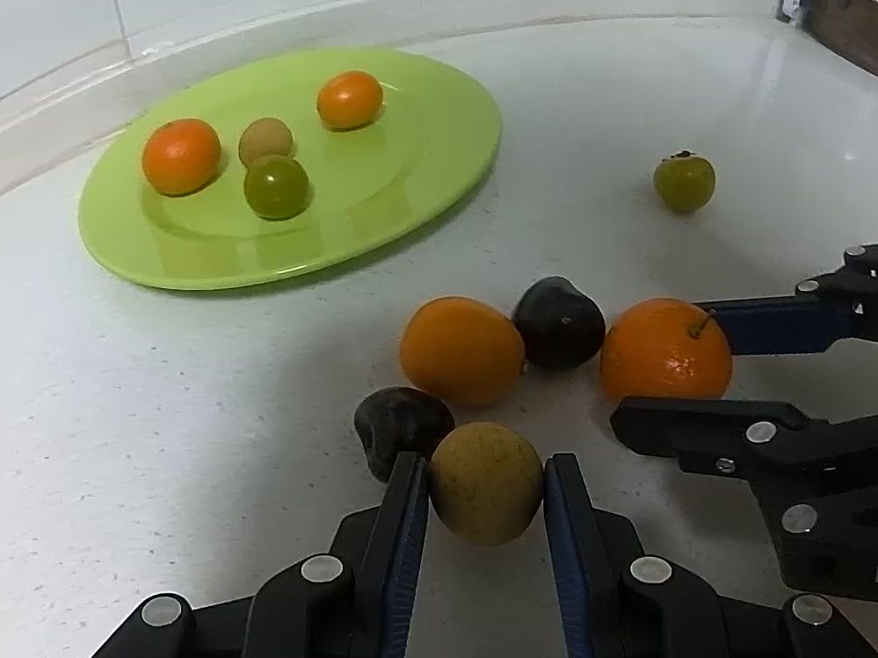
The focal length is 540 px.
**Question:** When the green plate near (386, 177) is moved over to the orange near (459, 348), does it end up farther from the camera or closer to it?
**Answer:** Closer.

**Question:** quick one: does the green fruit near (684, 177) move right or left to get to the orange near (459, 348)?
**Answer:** Left.

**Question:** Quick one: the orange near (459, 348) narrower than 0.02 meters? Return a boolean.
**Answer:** False

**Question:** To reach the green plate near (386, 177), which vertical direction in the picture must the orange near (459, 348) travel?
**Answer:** Up.

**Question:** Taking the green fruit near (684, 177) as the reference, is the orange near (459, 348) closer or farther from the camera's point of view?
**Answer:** Closer.

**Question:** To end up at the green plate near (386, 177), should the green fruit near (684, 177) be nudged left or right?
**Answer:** Left.

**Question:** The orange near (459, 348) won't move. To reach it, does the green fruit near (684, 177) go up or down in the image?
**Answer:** Down.

